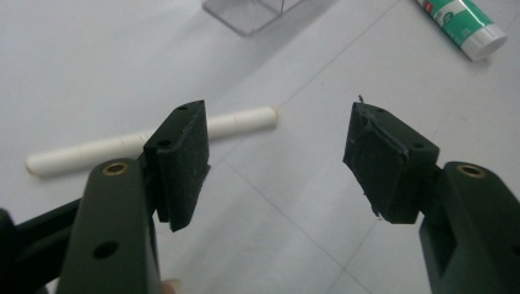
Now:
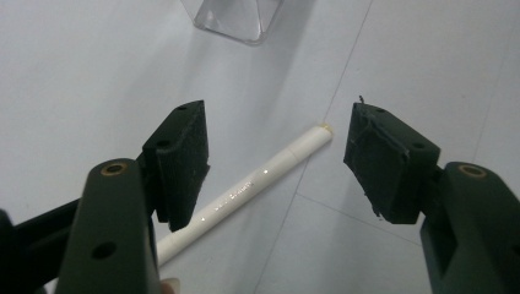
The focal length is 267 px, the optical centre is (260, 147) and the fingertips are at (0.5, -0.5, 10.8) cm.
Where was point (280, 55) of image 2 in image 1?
[261, 50]
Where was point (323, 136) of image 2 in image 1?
[269, 115]
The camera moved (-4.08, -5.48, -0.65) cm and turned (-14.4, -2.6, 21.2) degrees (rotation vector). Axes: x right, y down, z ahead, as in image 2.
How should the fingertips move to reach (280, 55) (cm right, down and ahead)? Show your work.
Match in image 1: (261, 50)
Lens distortion: small
Without the rotation = (261, 50) rotated by (14.4, 2.6, -21.2) degrees = (221, -29)
Disparity in y = -29 - 55 = -84 px
Pixels from centre = -29 - 147 = -176 px
Depth = (focal length * move down - pixels from centre * move ahead) / disparity = (267 * (-5.48) - (-176) * (-0.65)) / (-84) = (-1463.16 - 114.4) / (-84) = -1577.56 / (-84) = 18.8 cm
Right of the camera = (x - centre x) * depth / focal length = (280 - 260) * 18.8 / 267 = 1.4 cm
Down from the camera = (y - centre y) * depth / focal length = (55 - 147) * 18.8 / 267 = -6.5 cm
Offset = (right, down, depth) - fingertips = (1.4, -6.5, 18.8) - (0.5, -0.5, 10.8) = (0.9, -6.0, 8.0) cm
Is that point where the fingertips would close? no
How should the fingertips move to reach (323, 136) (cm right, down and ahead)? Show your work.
Match in image 1: (269, 115)
Lens distortion: small
Without the rotation = (269, 115) rotated by (14.4, 2.6, -21.2) degrees = (256, 41)
Disparity in y = 41 - 136 = -95 px
Pixels from centre = 41 - 147 = -106 px
Depth = (focal length * move down - pixels from centre * move ahead) / disparity = (267 * (-5.48) - (-106) * (-0.65)) / (-95) = (-1463.16 - 68.9) / (-95) = -1532.06 / (-95) = 16.1 cm
Right of the camera = (x - centre x) * depth / focal length = (323 - 260) * 16.1 / 267 = 3.8 cm
Down from the camera = (y - centre y) * depth / focal length = (136 - 147) * 16.1 / 267 = -0.7 cm
Offset = (right, down, depth) - fingertips = (3.8, -0.7, 16.1) - (0.5, -0.5, 10.8) = (3.3, -0.2, 5.3) cm
Is that point where the fingertips would close? no
